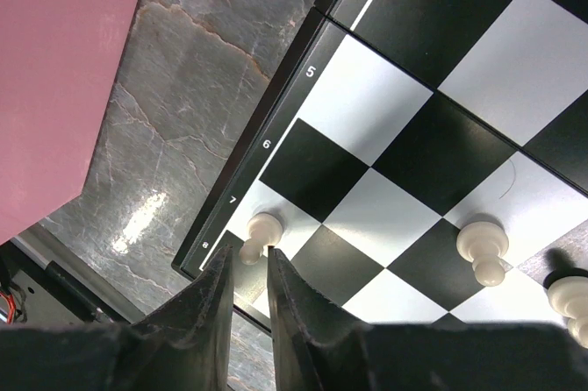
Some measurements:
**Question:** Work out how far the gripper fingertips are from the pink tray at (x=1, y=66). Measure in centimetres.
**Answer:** 10.2 centimetres.

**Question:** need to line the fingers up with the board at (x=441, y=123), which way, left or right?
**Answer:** Right.

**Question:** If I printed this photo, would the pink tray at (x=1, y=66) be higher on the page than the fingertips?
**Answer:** Yes.

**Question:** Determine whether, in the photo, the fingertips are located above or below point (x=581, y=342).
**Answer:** Above.

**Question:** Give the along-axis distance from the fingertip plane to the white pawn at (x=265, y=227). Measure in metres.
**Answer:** 0.013 metres.

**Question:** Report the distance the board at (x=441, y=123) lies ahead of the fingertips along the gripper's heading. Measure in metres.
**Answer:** 0.016 metres.

